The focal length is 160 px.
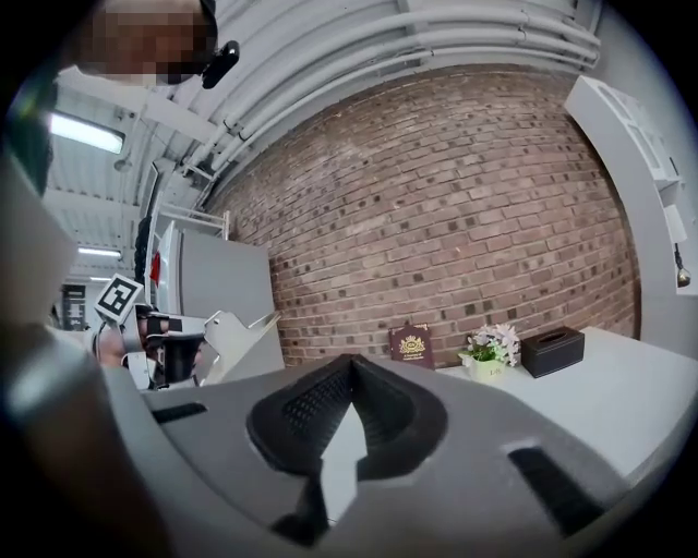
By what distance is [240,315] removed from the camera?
70.6 cm

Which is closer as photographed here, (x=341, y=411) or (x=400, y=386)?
(x=400, y=386)

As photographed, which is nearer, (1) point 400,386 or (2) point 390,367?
(1) point 400,386

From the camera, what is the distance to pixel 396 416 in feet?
0.20

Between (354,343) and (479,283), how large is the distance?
0.62 metres

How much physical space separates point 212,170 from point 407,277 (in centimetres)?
200.4

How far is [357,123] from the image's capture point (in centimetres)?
83.1

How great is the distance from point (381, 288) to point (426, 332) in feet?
0.89

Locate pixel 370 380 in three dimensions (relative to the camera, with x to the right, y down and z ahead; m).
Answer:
(0.010, 0.062, 0.084)

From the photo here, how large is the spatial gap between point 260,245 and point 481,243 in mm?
1308

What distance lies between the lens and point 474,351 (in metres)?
0.46

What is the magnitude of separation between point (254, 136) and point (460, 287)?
1745 mm

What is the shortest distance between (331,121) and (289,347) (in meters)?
1.56

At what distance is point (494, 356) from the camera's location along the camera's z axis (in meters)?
0.39

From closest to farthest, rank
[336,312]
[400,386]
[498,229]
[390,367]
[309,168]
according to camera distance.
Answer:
[400,386] → [390,367] → [498,229] → [336,312] → [309,168]

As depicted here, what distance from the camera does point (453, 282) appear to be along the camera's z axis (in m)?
0.61

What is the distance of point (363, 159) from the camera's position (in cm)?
79.8

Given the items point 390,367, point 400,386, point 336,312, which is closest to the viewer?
point 400,386

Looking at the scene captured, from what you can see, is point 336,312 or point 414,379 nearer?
point 414,379

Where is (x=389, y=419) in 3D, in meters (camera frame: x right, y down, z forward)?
(0.019, 0.072, 0.065)

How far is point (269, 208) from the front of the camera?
107.3 centimetres

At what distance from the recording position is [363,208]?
784 millimetres

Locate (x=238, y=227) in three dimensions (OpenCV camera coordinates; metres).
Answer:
(-0.992, -0.405, 1.241)
